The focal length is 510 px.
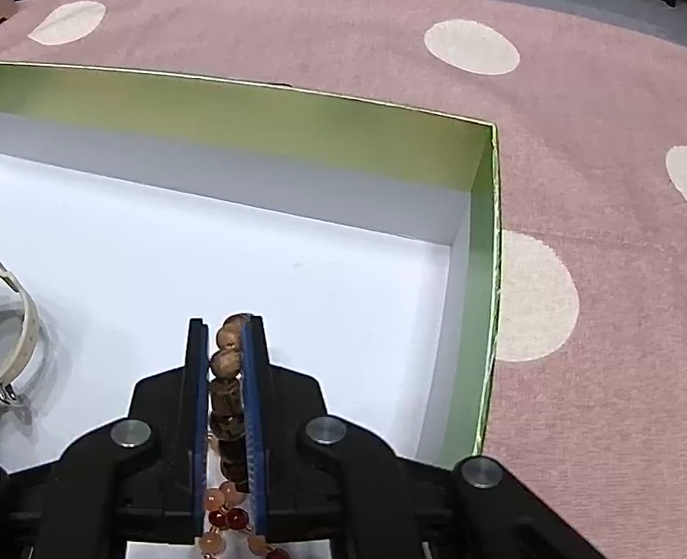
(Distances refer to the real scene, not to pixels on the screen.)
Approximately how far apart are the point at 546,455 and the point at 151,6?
1.313 feet

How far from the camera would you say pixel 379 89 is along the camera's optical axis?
0.295 m

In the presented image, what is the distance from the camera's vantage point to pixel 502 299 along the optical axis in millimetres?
219

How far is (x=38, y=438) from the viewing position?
0.540 ft

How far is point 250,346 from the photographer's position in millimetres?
103

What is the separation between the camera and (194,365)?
96 millimetres

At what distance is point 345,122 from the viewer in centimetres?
18.0

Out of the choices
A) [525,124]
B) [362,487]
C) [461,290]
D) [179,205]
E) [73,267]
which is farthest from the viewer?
[525,124]

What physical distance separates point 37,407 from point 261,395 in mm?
137

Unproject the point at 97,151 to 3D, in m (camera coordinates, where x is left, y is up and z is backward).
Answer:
(0.119, 0.062, -0.220)

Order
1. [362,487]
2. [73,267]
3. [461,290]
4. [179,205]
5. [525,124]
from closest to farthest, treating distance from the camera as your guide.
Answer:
[362,487] < [461,290] < [73,267] < [179,205] < [525,124]

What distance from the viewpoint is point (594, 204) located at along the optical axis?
0.252 meters

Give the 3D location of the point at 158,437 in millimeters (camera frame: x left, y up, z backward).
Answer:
(28, -26, -75)

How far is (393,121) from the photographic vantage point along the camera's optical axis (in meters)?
0.175

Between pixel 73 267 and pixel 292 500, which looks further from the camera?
pixel 73 267

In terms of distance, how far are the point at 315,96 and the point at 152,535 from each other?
15.1 cm

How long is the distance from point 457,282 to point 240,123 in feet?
0.347

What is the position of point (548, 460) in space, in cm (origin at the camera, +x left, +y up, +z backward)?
(-8.4, -7.3, -18.0)

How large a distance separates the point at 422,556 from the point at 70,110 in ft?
0.747

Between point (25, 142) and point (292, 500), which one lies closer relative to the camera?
point (292, 500)

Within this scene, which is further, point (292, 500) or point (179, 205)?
point (179, 205)

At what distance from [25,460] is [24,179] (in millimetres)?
159

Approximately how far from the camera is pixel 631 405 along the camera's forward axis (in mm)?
192
